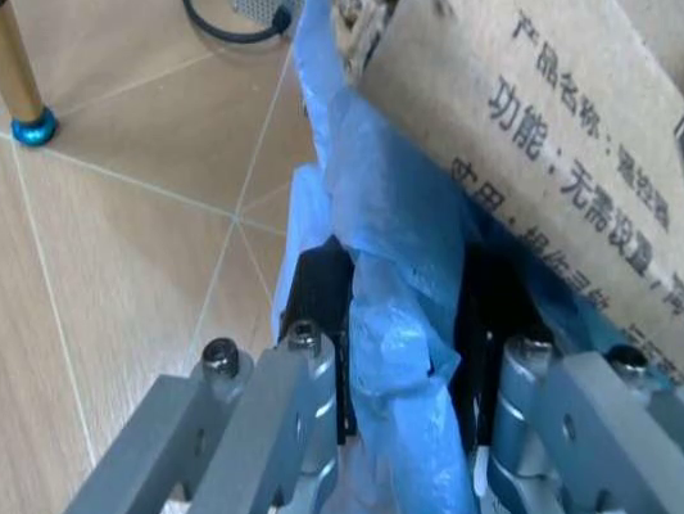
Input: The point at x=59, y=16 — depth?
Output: 42 centimeters
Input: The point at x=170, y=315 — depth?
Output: 33 centimeters
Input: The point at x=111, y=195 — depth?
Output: 36 centimeters
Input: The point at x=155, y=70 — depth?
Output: 41 centimeters
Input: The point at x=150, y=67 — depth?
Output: 41 centimeters
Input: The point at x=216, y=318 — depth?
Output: 33 centimeters
